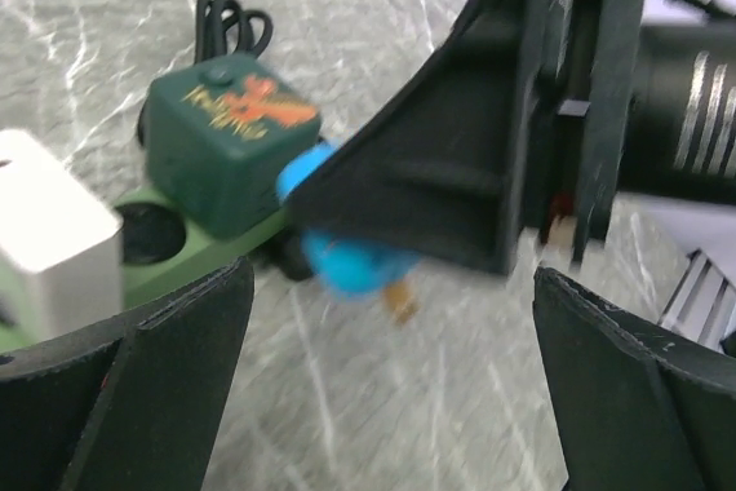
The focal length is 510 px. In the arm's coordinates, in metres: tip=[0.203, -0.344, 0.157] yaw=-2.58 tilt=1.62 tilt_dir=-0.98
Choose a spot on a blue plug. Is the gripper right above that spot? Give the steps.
Blue plug: at (349, 264)
Going straight down, the gripper lands at: (391, 275)
Gap right in the picture ≈ -0.007 m
Gap up in the picture ≈ 0.014 m
Picture right, in the arm's axes = (cos(yaw), sin(yaw)) = (cos(-2.58), sin(-2.58)) = (-0.846, -0.533)
Picture up, in the arm's axes = (-sin(yaw), cos(yaw)) = (0.533, -0.846)
Move = gap right · picture right + gap up · picture up = -0.007 · (-0.846, -0.533) + 0.014 · (0.533, -0.846) = (0.013, -0.008) m
New position = tip + move = (0.203, -0.344) + (0.013, -0.008) = (0.216, -0.352) m
Length of the move = √(0.013² + (-0.008)²) = 0.015 m
Lined up (within 0.02 m)? 0.015 < 0.02, so yes
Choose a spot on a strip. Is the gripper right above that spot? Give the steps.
Strip: at (194, 240)
Going straight down, the gripper lands at: (391, 275)
Gap right in the picture ≈ -0.051 m
Gap up in the picture ≈ 0.058 m
Picture right, in the arm's axes = (cos(yaw), sin(yaw)) = (cos(-2.58), sin(-2.58)) = (-0.846, -0.533)
Picture up, in the arm's axes = (-sin(yaw), cos(yaw)) = (0.533, -0.846)
Move = gap right · picture right + gap up · picture up = -0.051 · (-0.846, -0.533) + 0.058 · (0.533, -0.846) = (0.074, -0.022) m
New position = tip + move = (0.203, -0.344) + (0.074, -0.022) = (0.277, -0.366) m
Length of the move = √(0.074² + (-0.022)²) = 0.077 m
Lined up (within 0.02 m)? 0.077 ≥ 0.02, so no
